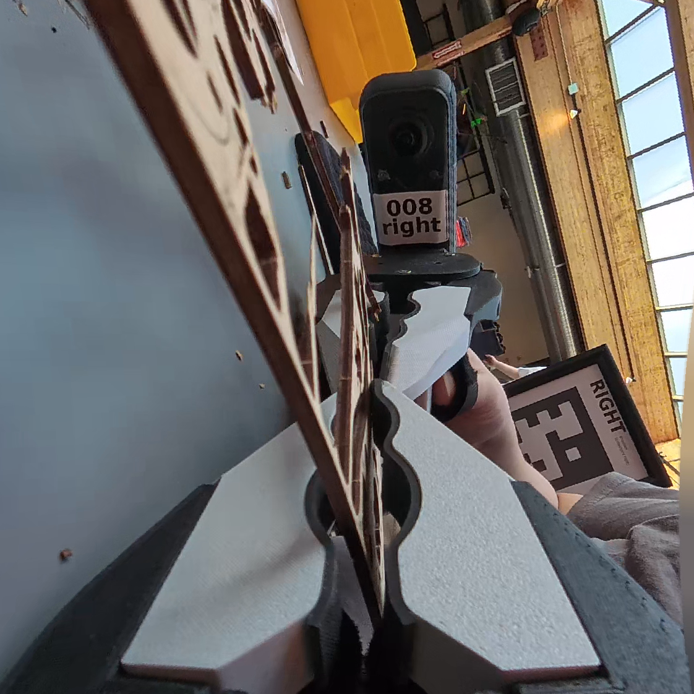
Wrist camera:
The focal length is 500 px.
<question>Estimate how far from the lens point (406, 380) is.
[A] 358mm
[B] 766mm
[C] 167mm</question>
<answer>C</answer>
<question>Checking: how far is point (440, 511) from my camera right now?
[A] 320mm
[B] 43mm
[C] 84mm
[D] 164mm</question>
<answer>C</answer>
<question>Give the depth of point (25, 568) relative to the camera.
[A] 140mm
[B] 73mm
[C] 270mm</question>
<answer>B</answer>
<question>Give me the depth of point (144, 177).
[A] 154mm
[B] 485mm
[C] 273mm
[D] 860mm</question>
<answer>A</answer>
<question>How far is point (472, 619) to point (144, 177)?
[A] 209mm
[B] 68mm
[C] 99mm
[D] 143mm</question>
<answer>D</answer>
<question>Tell me the distance between the camera and point (428, 304).
[A] 380mm
[B] 125mm
[C] 218mm</question>
<answer>C</answer>
<question>Determine whether point (472, 619) is positioned farther from the camera than point (75, 40).
[A] No
[B] Yes</question>
<answer>A</answer>
